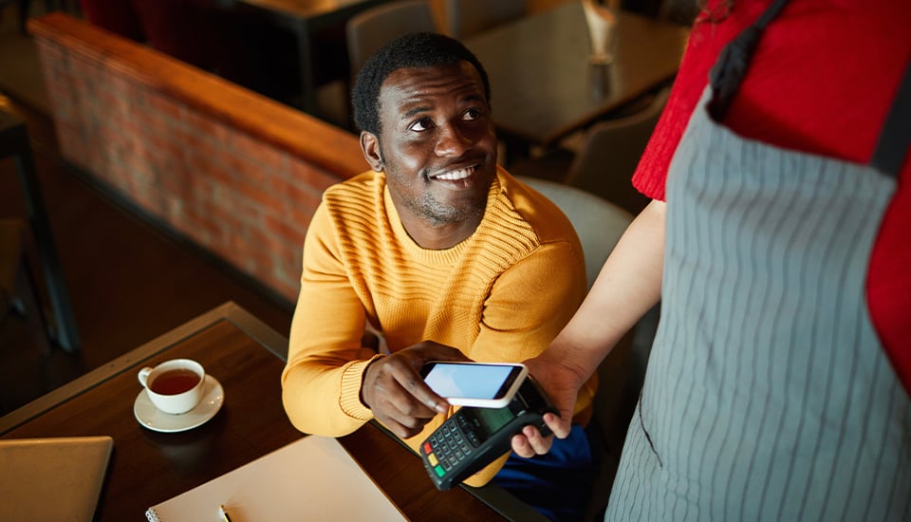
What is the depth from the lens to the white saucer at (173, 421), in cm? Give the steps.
Edges: (133, 417), (224, 395)
Real size across the view ≈ 14.4 cm
Size in pixels = √((224 − 133)² + (417 − 395)²) = 94 px
Focal length ≈ 790 px
Depth = focal length × real size ÷ size in pixels = 790 × 14.4 ÷ 94 = 121.0 cm
